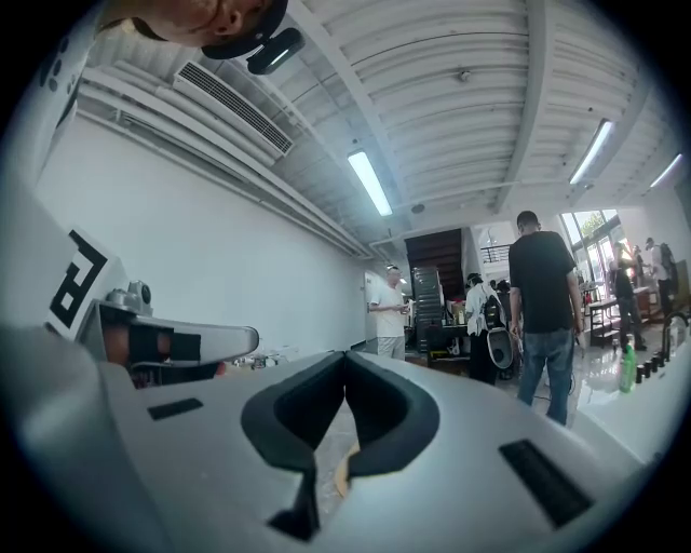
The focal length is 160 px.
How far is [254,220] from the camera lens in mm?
1750

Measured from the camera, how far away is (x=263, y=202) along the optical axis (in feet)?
5.848

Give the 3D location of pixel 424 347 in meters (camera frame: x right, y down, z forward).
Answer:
(1.434, 1.311, 2.647)

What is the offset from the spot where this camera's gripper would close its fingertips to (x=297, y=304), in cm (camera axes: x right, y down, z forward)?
(-65.9, 35.2, 208.6)

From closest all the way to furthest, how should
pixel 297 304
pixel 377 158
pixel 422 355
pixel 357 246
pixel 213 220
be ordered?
pixel 213 220, pixel 377 158, pixel 297 304, pixel 422 355, pixel 357 246

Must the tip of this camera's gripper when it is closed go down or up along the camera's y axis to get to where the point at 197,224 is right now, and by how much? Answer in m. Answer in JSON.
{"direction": "up", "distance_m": 0.521}

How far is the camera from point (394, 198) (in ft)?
7.693

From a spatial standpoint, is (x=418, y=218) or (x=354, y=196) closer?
(x=354, y=196)

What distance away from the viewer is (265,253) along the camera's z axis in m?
1.846

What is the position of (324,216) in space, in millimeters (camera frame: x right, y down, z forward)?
(-306, -845, 2280)

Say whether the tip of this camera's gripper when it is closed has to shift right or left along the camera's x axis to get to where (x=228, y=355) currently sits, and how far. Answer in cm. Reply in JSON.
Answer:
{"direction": "left", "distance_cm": 8.5}

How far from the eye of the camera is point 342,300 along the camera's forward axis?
10.800 feet

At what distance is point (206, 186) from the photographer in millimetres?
1238

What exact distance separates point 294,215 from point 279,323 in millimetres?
1541

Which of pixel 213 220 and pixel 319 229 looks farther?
pixel 319 229

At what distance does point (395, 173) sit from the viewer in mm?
1709

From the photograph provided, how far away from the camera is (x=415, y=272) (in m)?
3.080

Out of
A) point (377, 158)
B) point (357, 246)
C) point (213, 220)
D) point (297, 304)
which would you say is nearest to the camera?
point (213, 220)

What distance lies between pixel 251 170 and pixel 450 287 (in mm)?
4558

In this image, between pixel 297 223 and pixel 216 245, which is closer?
pixel 216 245

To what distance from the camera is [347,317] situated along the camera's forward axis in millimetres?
3363

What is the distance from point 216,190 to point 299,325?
1923 millimetres

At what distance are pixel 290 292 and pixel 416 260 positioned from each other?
297.3cm

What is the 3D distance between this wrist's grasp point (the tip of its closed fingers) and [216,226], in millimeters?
1849

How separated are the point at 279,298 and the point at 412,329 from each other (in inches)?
110.80

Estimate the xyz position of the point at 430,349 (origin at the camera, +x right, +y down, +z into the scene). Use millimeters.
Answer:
(1307, 1153, 2232)

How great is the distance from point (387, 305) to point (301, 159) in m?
1.983
